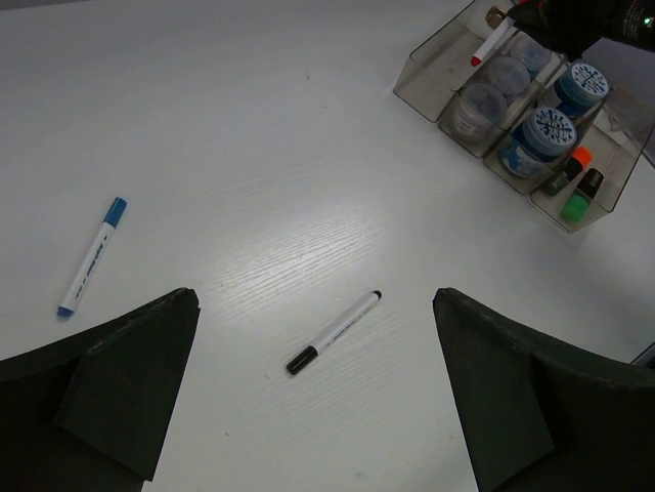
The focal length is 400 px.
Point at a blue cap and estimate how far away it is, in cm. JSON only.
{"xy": [115, 212], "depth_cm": 38.4}
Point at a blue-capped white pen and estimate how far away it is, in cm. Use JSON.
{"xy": [69, 304], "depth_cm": 34.4}
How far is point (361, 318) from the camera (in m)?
0.411
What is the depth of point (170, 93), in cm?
46.5
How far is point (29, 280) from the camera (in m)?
0.351
